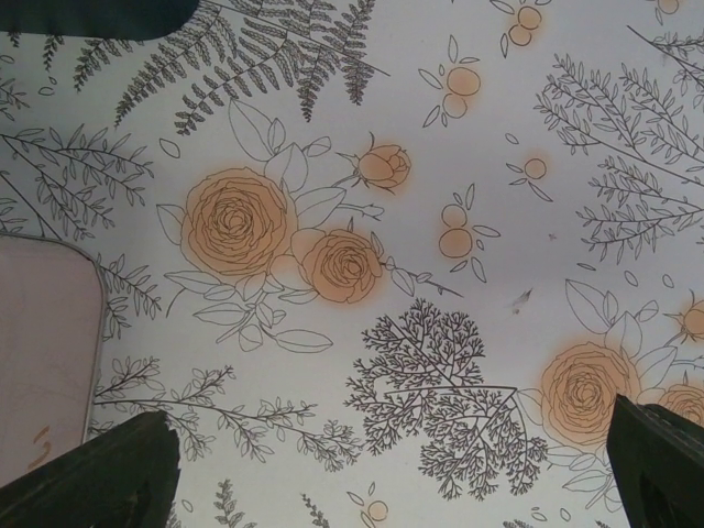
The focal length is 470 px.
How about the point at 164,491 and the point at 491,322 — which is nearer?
the point at 164,491

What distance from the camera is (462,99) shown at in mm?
177

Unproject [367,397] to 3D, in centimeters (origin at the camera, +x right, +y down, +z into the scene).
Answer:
(0.6, 4.9, 17.3)

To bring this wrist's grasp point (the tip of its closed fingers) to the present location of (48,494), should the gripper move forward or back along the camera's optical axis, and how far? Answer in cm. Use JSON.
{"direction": "back", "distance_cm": 2.7}

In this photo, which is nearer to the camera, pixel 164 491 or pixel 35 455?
pixel 164 491

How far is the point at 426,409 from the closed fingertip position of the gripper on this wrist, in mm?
82

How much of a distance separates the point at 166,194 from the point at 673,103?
198 mm

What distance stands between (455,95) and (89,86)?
132mm

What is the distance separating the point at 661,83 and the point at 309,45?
0.139 meters

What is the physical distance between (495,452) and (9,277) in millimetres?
162

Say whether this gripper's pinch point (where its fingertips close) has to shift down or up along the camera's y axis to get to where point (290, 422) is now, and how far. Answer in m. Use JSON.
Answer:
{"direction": "down", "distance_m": 0.023}

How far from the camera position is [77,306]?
156 mm

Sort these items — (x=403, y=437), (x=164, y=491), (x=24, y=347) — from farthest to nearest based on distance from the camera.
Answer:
(x=403, y=437) > (x=24, y=347) > (x=164, y=491)

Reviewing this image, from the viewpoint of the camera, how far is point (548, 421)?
0.173 m

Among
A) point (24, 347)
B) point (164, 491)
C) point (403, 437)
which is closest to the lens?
point (164, 491)

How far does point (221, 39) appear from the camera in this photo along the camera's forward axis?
0.579 ft

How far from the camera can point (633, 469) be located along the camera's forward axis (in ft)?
0.293

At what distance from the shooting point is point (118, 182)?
0.174 metres

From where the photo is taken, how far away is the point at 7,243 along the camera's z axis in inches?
5.33

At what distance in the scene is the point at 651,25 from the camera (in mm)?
178

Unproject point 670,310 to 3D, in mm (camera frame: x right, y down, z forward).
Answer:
(126, 18, 174)

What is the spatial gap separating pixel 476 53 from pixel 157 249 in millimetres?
139

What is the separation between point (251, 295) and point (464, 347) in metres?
0.081

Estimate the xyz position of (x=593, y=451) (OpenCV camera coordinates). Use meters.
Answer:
(0.093, 0.072, 0.172)

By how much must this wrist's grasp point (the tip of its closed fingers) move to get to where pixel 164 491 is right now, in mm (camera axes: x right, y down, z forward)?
(-47, 10, 0)

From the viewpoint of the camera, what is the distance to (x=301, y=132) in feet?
0.576
